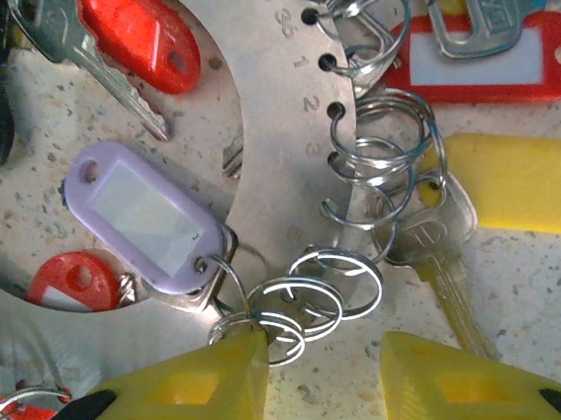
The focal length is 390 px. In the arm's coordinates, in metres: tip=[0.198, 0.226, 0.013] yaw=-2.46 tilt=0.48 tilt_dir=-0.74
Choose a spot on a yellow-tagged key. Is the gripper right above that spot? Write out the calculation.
Yellow-tagged key: at (559, 187)
Where the gripper would land: (325, 343)
Gap right in the picture ≈ 0.056 m
Gap up in the picture ≈ 0.039 m
Picture right, in the arm's axes = (cos(yaw), sin(yaw)) = (cos(-2.46), sin(-2.46)) = (-0.777, -0.630)
Picture up, in the arm's axes = (-sin(yaw), cos(yaw)) = (0.630, -0.777)
Move = gap right * picture right + gap up * picture up = 0.056 * (-0.777, -0.630) + 0.039 * (0.630, -0.777) = (-0.019, -0.066) m
Goal = tip + move = (0.198, 0.226) + (-0.019, -0.066) = (0.179, 0.160) m
Length of the move = sqrt((-0.019)^2 + (-0.066)^2) = 0.069 m
Lined up (within 0.02 m)? 0.069 >= 0.02, so no
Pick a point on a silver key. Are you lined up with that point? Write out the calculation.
Silver key: at (57, 34)
Where the gripper would land: (325, 343)
Gap right in the picture ≈ -0.065 m
Gap up in the picture ≈ 0.079 m
Picture right, in the arm's axes = (cos(yaw), sin(yaw)) = (cos(-2.46), sin(-2.46)) = (-0.777, -0.630)
Picture up, in the arm's axes = (-sin(yaw), cos(yaw)) = (0.630, -0.777)
Move = gap right * picture right + gap up * picture up = -0.065 * (-0.777, -0.630) + 0.079 * (0.630, -0.777) = (0.100, -0.020) m
Goal = tip + move = (0.198, 0.226) + (0.100, -0.020) = (0.298, 0.206) m
Length of the move = sqrt(0.100^2 + (-0.020)^2) = 0.102 m
Lined up (within 0.02 m)? 0.102 >= 0.02, so no
